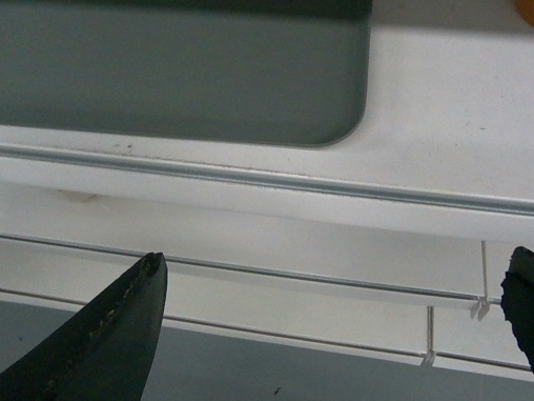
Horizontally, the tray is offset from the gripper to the left.
